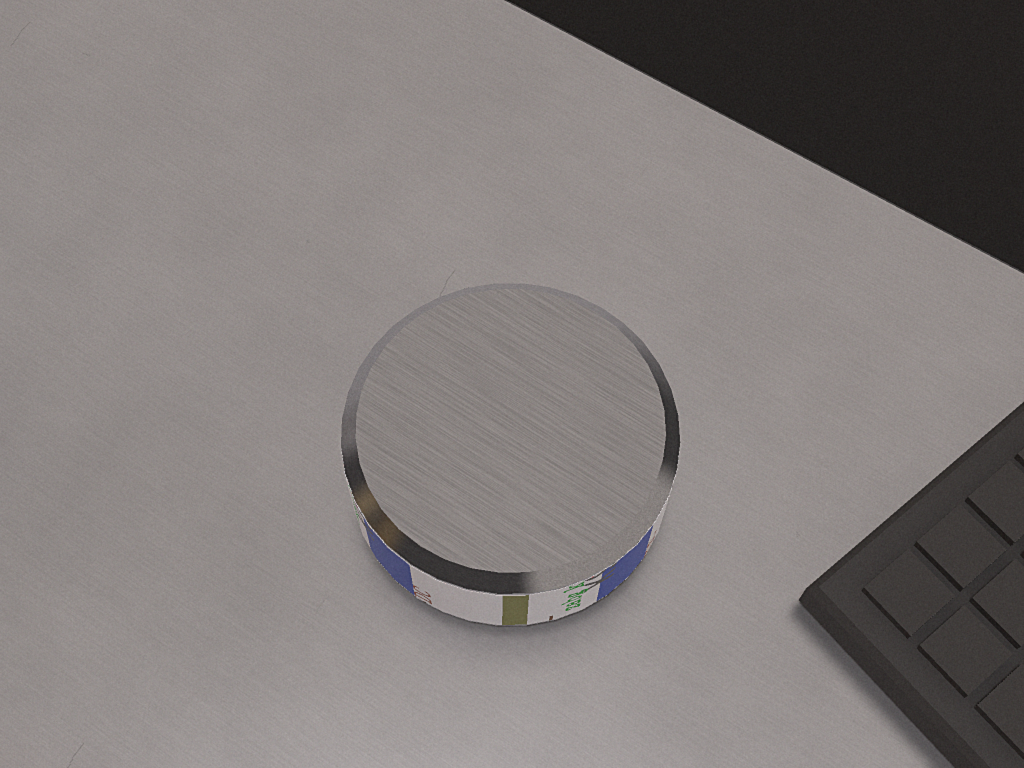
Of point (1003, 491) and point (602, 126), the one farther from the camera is point (602, 126).
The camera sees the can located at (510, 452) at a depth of 35.1 centimetres.
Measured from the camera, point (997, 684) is 34.8 centimetres away.
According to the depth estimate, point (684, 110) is 43.9 centimetres from the camera.
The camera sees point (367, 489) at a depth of 34.7 centimetres.
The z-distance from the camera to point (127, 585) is 37.1 centimetres.
